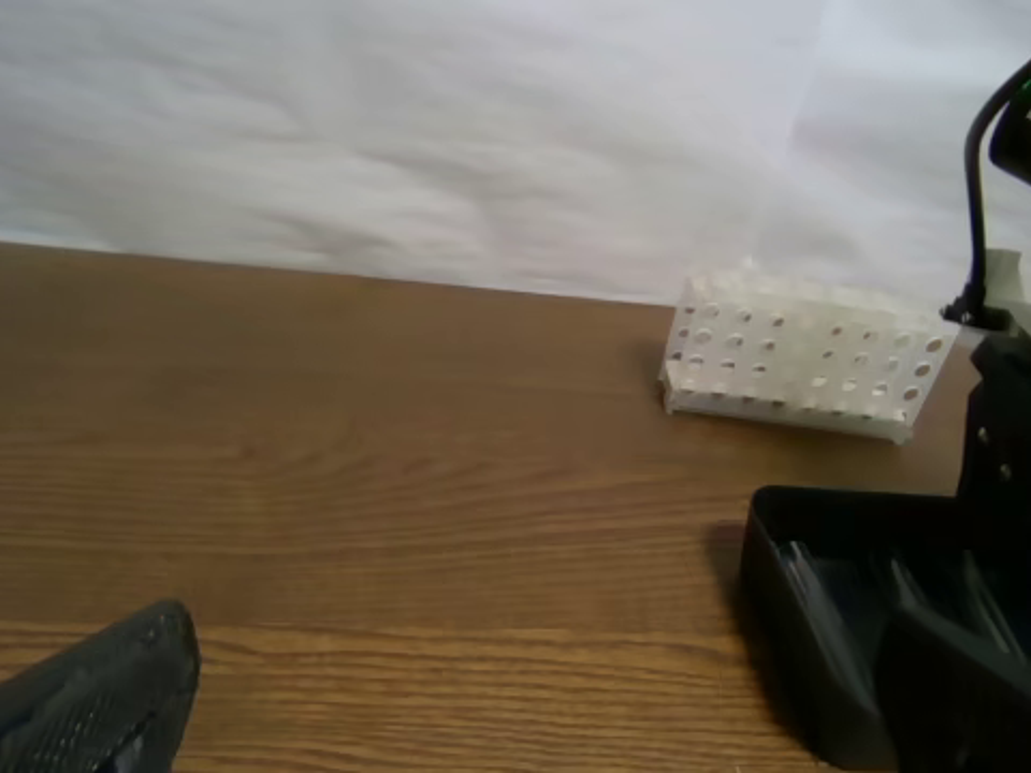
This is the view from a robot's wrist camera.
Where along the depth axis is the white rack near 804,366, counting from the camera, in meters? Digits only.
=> 0.486
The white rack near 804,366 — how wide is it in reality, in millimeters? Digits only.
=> 100
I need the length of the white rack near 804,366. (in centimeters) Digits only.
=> 19.3
